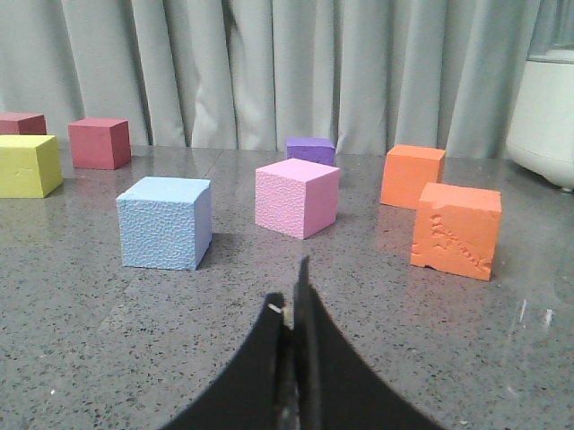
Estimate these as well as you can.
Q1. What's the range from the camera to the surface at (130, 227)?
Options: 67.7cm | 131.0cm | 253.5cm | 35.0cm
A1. 35.0cm

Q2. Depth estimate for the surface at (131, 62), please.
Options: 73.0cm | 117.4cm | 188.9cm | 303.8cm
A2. 73.0cm

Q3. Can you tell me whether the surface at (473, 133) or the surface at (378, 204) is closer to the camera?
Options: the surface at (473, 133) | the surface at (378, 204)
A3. the surface at (378, 204)

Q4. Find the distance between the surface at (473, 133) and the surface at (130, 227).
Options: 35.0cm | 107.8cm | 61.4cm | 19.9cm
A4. 61.4cm

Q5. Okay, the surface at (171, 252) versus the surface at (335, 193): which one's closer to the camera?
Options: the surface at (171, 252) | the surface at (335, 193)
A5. the surface at (171, 252)

